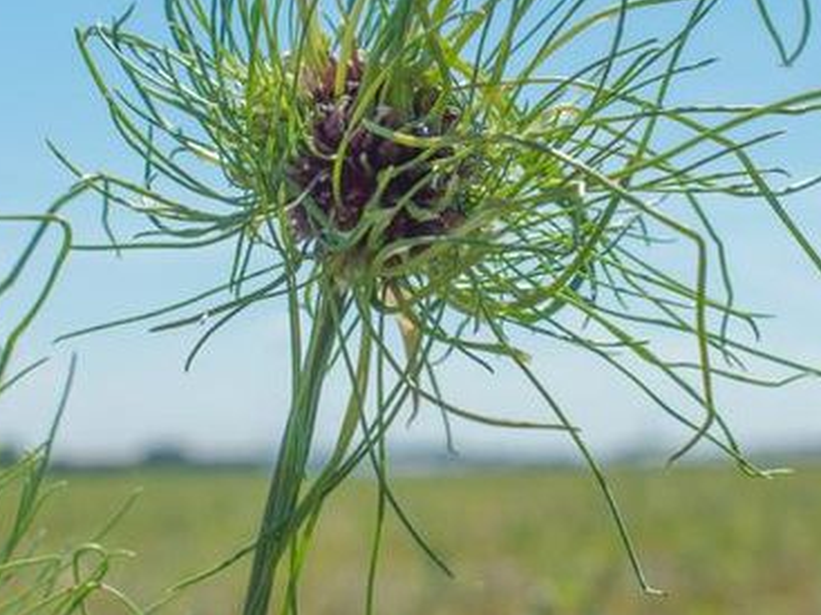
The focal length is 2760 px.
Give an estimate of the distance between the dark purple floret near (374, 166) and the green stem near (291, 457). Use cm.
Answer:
3.7
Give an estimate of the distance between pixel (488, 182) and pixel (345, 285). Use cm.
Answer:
2.1
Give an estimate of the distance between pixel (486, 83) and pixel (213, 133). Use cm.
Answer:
3.6
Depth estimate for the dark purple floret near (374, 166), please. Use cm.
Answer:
32.2
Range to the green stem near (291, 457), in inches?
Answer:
11.9
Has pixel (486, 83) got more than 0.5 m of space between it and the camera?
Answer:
No
